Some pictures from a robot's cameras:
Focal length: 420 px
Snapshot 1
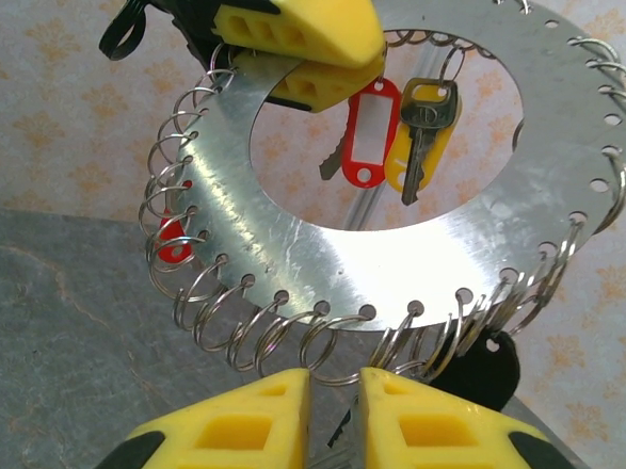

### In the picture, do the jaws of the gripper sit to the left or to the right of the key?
left

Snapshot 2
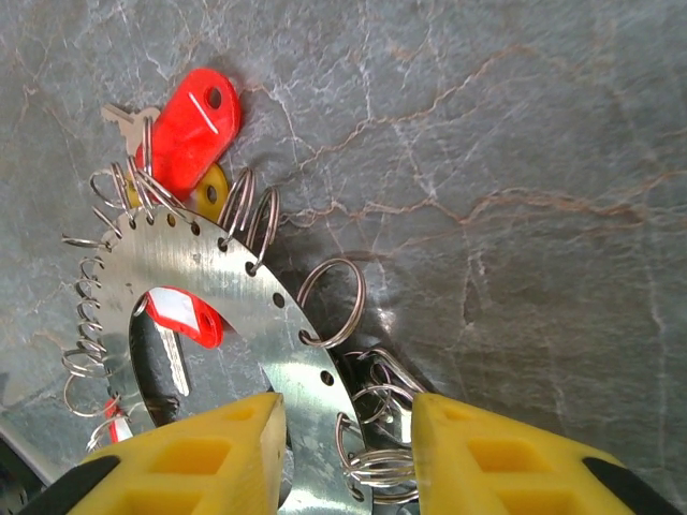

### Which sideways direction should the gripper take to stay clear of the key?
right

